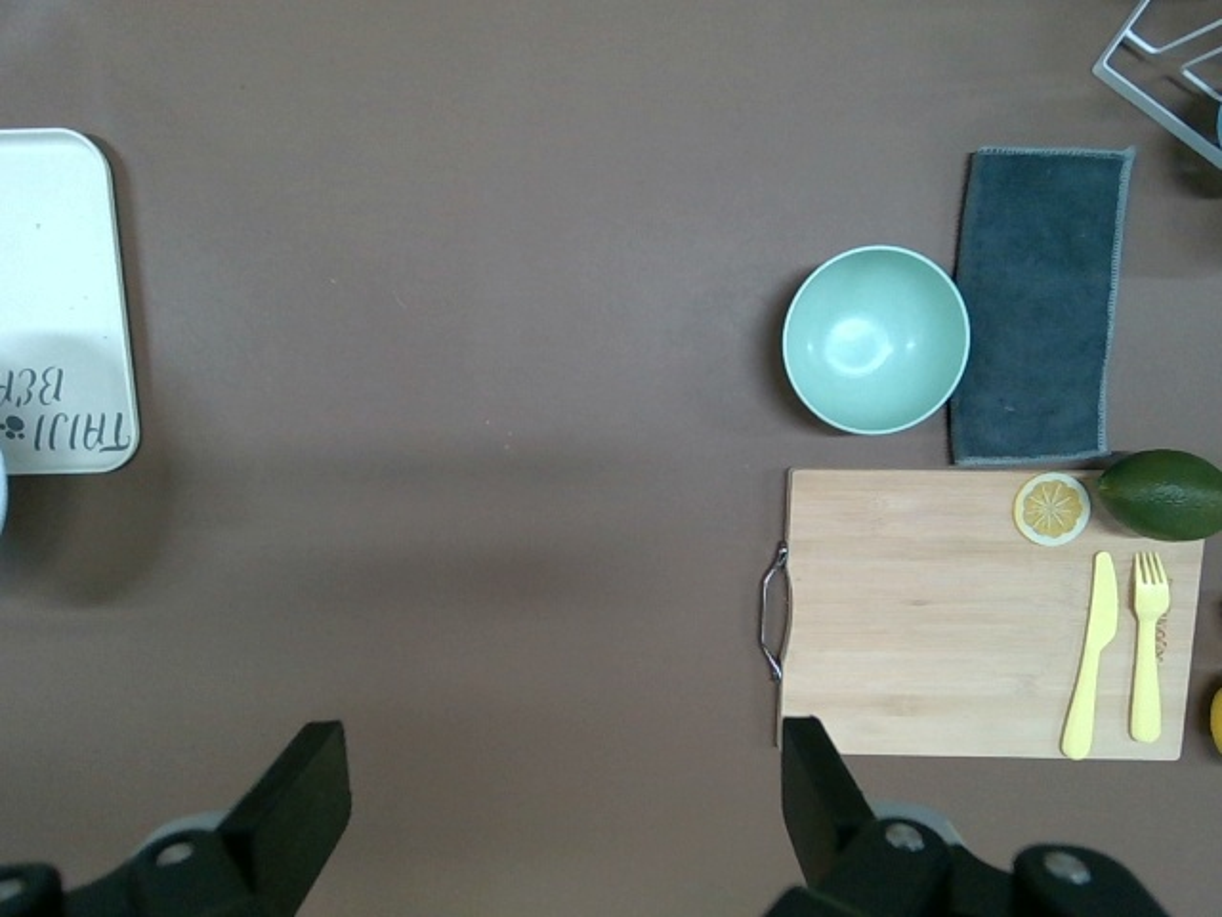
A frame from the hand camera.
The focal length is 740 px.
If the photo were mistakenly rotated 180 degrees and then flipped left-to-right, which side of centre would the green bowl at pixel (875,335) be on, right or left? right
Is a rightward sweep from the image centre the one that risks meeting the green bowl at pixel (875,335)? yes
